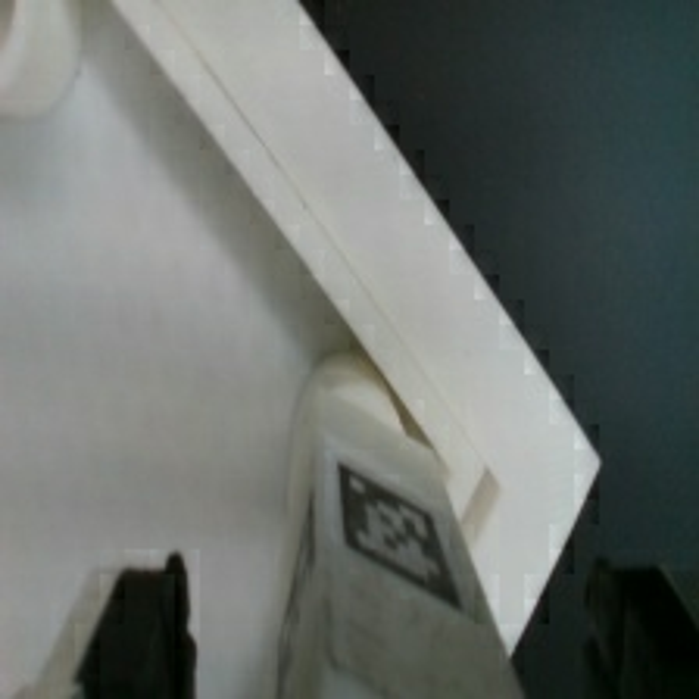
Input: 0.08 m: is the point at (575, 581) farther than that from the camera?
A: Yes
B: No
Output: A
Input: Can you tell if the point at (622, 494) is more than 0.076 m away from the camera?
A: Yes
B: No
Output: A
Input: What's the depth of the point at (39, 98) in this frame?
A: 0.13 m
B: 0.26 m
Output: A
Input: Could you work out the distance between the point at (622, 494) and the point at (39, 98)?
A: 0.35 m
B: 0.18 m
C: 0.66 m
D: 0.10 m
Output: B
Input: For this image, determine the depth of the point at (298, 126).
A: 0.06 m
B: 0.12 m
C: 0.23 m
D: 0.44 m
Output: B
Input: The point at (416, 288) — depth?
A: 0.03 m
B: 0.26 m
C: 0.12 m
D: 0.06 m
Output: C
